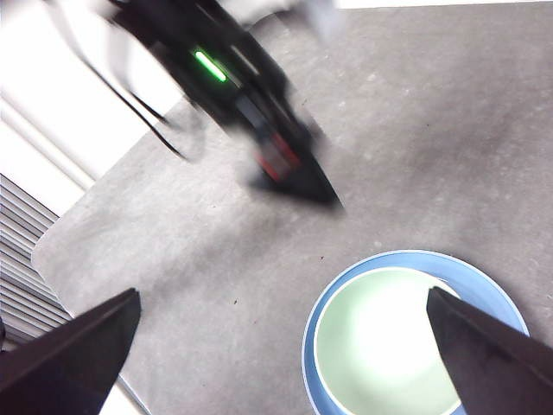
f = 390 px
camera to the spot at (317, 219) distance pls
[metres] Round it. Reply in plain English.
Looking through the camera, the spot at (317, 219) is about 0.52 m away.

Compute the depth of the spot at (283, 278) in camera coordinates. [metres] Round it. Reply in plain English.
The estimated depth of the spot at (283, 278) from the camera is 0.48 m.

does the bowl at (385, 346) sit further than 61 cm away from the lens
No.

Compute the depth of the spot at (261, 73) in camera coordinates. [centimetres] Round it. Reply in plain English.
The spot at (261, 73) is at a depth of 25 cm.

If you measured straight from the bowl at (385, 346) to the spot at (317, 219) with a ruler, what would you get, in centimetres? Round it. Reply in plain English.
The 3D distance between the bowl at (385, 346) and the spot at (317, 219) comes to 19 cm.

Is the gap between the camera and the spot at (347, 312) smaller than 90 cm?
Yes.

